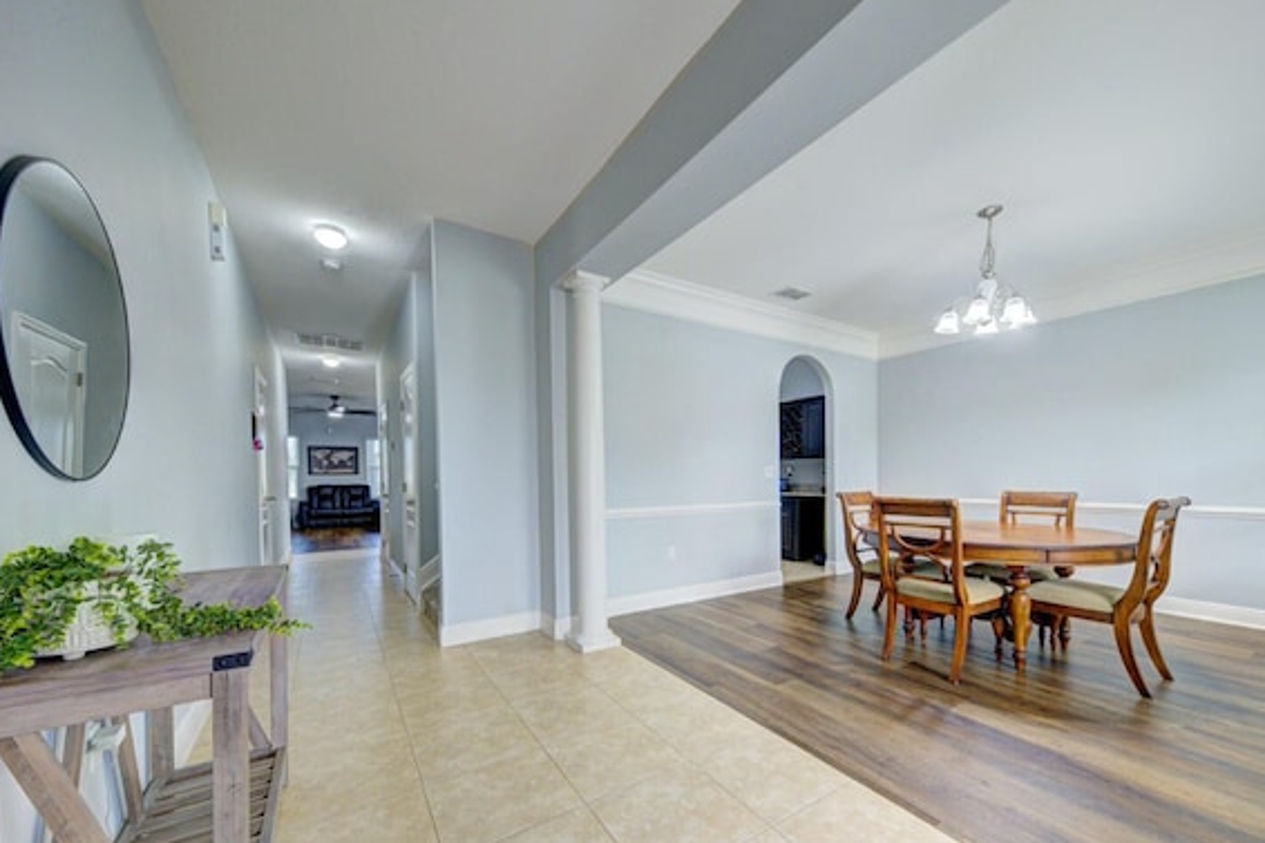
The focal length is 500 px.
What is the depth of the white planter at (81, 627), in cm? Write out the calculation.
Endpoints: (101, 582), (49, 658)
True size ≈ 16.9 cm
Size in the image = sqrt((101 - 49)^2 + (658 - 582)^2) = 92 px
Depth = focal length * true size / size in the image = 500 * 16.9 / 92 = 91.8 cm
